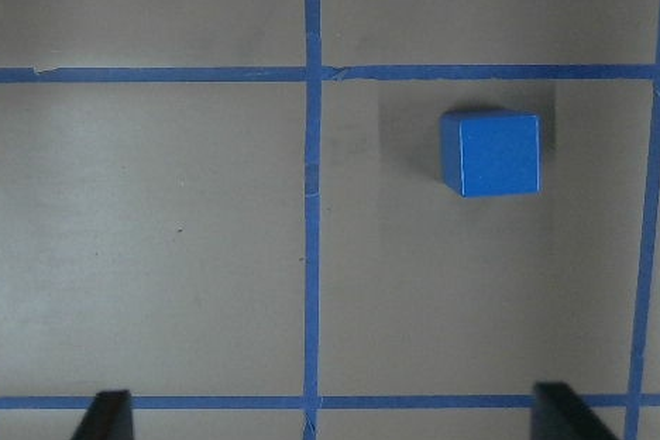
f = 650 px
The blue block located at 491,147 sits 11.0 in from the gripper's fingertips.
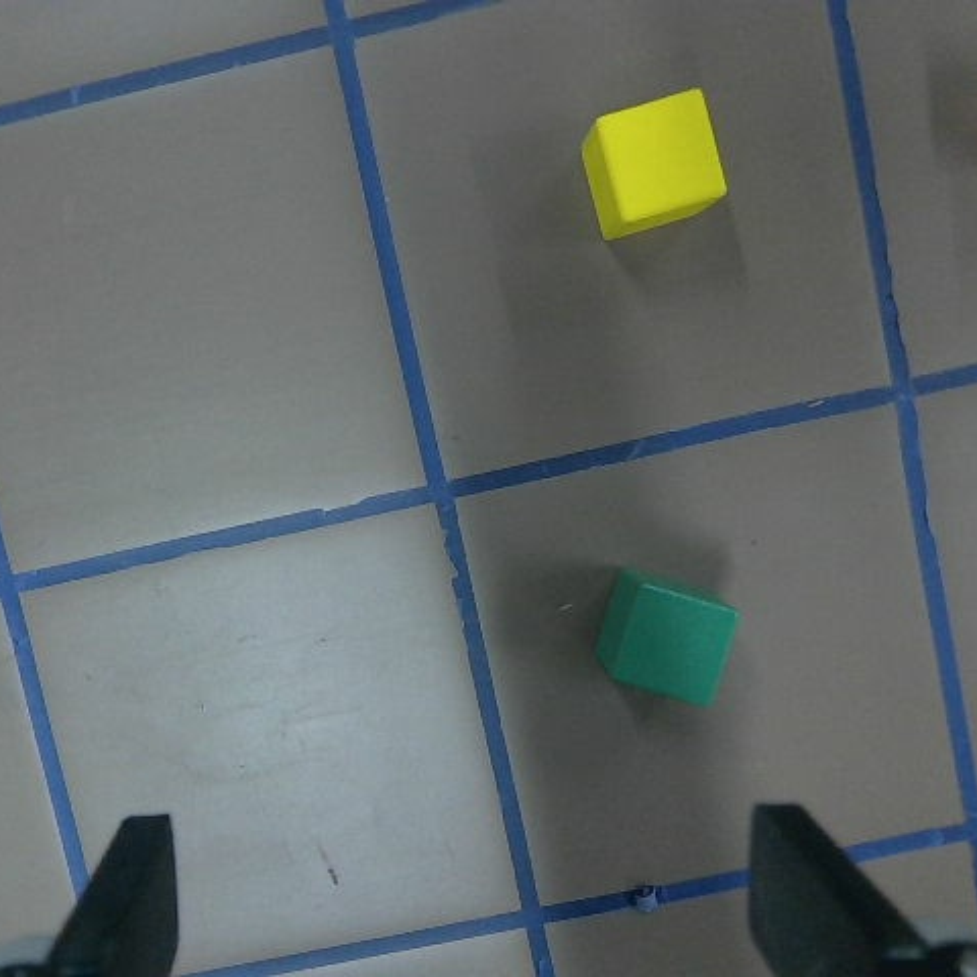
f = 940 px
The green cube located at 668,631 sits 12.5 in from the gripper's fingertips.
